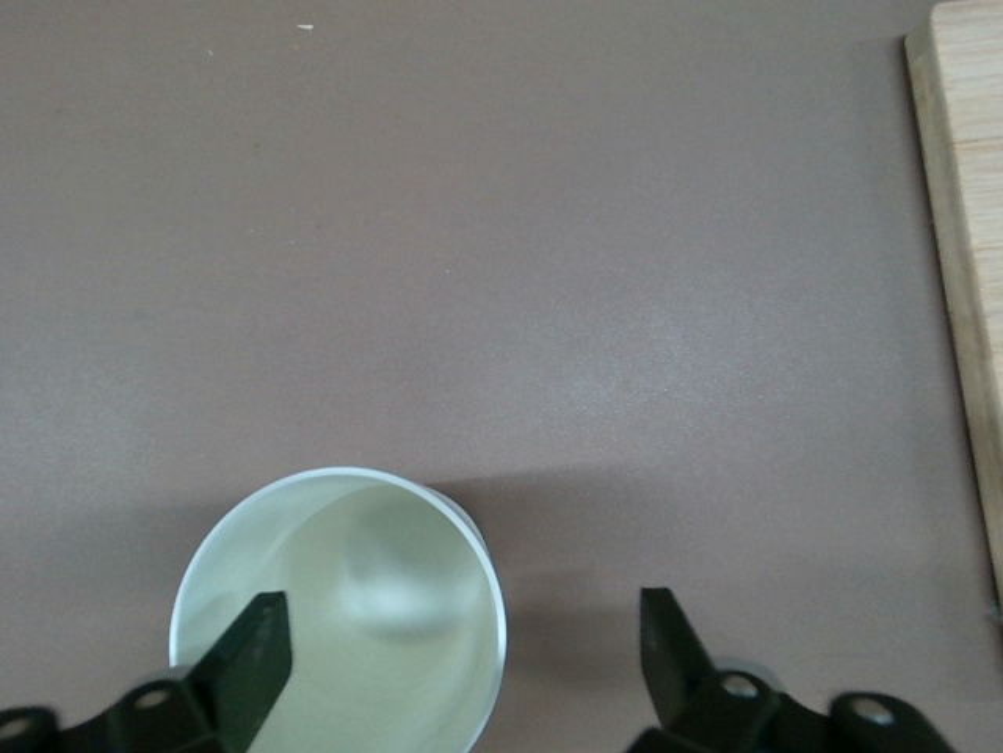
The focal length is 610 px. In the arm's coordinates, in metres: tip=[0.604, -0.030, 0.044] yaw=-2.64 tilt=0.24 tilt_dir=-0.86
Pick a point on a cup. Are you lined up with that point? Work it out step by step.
Cup: at (378, 560)
Spot straight below the gripper: (480, 566)
Offset right in the image ≈ -0.036 m
Offset up in the image ≈ 0.003 m
Image right, in the arm's axes = (cos(yaw), sin(yaw)) = (cos(-2.64), sin(-2.64)) = (-0.877, -0.481)
Image up, in the arm's axes = (-sin(yaw), cos(yaw)) = (0.481, -0.877)
Move = offset right × image right + offset up × image up = -0.036 × (-0.877, -0.481) + 0.003 × (0.481, -0.877) = (0.033, 0.015) m
Target = tip + move = (0.604, -0.030) + (0.033, 0.015) = (0.637, -0.015) m
Distance to move = √(0.033² + 0.015²) = 0.036 m
Lined up (within 0.02 m)? 0.036 ≥ 0.02, so no
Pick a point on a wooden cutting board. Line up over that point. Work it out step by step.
Wooden cutting board: at (956, 54)
Spot straight below the gripper: (480, 566)
Offset right in the image ≈ 0.170 m
Offset up in the image ≈ 0.175 m
Image right, in the arm's axes = (cos(yaw), sin(yaw)) = (cos(-2.64), sin(-2.64)) = (-0.877, -0.481)
Image up, in the arm's axes = (-sin(yaw), cos(yaw)) = (0.481, -0.877)
Move = offset right × image right + offset up × image up = 0.170 × (-0.877, -0.481) + 0.175 × (0.481, -0.877) = (-0.065, -0.235) m
Target = tip + move = (0.604, -0.030) + (-0.065, -0.235) = (0.539, -0.265) m
Distance to move = √((-0.065)² + (-0.235)²) = 0.244 m
Lined up to begin with (within 0.02 m)? 0.244 ≥ 0.02, so no
